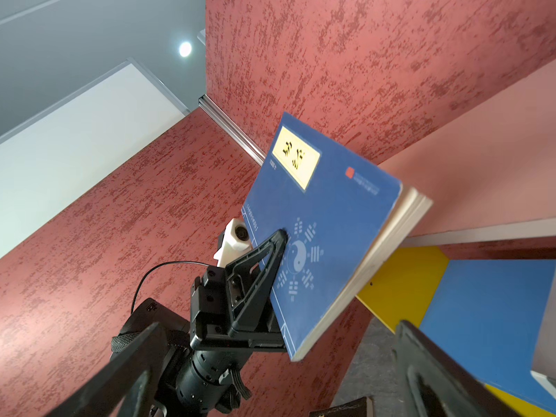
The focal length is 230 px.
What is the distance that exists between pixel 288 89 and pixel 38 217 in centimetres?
74.4

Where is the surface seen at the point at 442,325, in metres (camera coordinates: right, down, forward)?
(0.301, 0.199, 0.434)

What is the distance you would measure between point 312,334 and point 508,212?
0.471 ft

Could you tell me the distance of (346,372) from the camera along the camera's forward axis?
29.36 inches

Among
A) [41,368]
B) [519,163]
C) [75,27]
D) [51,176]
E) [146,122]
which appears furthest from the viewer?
[75,27]

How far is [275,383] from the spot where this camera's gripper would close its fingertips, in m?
0.773

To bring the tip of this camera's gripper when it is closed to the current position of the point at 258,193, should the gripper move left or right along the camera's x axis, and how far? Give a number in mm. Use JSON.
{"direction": "left", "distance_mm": 23}

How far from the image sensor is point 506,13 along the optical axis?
11.03 inches

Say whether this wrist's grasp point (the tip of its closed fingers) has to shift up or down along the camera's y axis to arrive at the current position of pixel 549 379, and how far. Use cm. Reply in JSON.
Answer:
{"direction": "down", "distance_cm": 10.8}

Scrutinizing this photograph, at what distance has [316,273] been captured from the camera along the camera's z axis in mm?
161

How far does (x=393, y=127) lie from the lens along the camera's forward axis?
0.469 meters

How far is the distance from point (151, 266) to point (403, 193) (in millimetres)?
737

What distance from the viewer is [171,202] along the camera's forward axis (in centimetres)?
74.7

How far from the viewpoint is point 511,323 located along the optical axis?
351mm

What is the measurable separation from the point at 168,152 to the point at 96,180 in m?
0.219

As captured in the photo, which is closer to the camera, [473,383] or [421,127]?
[473,383]

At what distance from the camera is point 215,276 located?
0.229 m

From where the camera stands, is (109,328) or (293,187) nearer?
(293,187)

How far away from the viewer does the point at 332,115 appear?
54.1 centimetres

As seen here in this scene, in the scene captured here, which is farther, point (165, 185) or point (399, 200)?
point (165, 185)

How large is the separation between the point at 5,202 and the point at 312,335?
890 mm

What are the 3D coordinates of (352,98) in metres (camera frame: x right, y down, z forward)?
(0.154, -0.212, 0.480)

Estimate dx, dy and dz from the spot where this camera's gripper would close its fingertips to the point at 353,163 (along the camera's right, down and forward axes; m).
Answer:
(0.049, -0.076, 0.054)

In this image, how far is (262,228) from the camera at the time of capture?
0.249m

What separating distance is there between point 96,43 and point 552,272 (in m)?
2.135

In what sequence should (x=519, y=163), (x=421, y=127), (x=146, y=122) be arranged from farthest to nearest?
(x=146, y=122) > (x=421, y=127) > (x=519, y=163)

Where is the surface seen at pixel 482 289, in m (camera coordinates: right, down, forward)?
(0.362, 0.133, 0.420)
